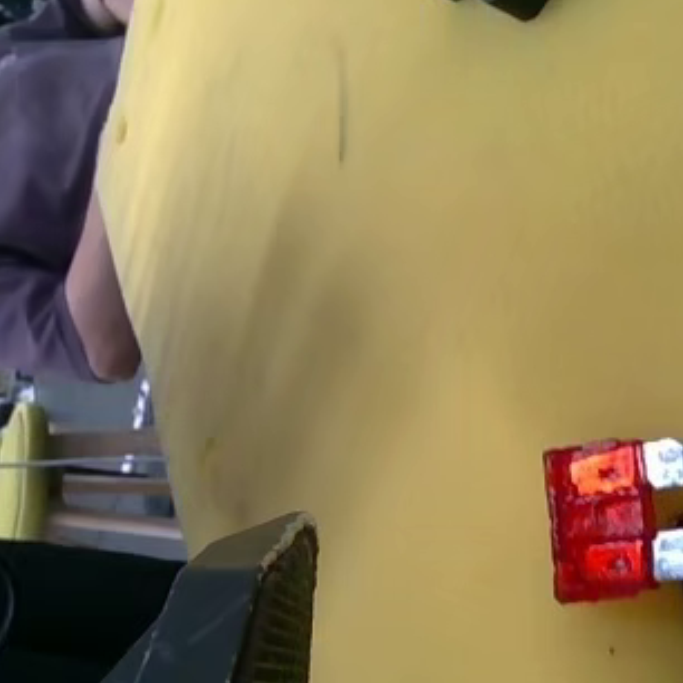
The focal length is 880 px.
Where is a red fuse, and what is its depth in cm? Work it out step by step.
Pixel: (614, 552)
Endpoints: (616, 443), (627, 595)
Apparent size = √((627 - 616)² + (595 - 443)²) = 152 px
Physical size ≈ 1.7 cm
Depth = focal length · physical size / apparent size = 880 · 1.7 / 152 = 9.8 cm
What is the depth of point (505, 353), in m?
0.13
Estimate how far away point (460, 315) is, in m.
0.14
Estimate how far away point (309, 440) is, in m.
0.19
